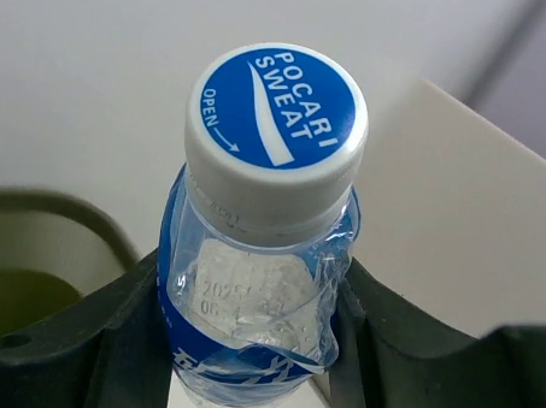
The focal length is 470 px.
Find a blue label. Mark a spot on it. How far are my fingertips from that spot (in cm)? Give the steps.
Where the fingertips would meet: at (251, 253), depth ≈ 14.9 cm
Blue label: at (275, 105), depth ≈ 7.8 cm
Forward = object depth - fingertip depth = 7.8 - 14.9 = -7.1 cm
Right of the fingertips ≈ 0.7 cm
Down from the fingertips ≈ -3.2 cm
Straight-line distance = √(forward² + right² + down²) = √((-7.1)² + 0.7² + (-3.2)²) = 7.8 cm
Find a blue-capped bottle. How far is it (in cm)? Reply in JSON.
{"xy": [262, 219], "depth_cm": 8.0}
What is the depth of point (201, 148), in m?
0.075
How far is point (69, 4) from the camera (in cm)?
38.5
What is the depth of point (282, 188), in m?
0.073
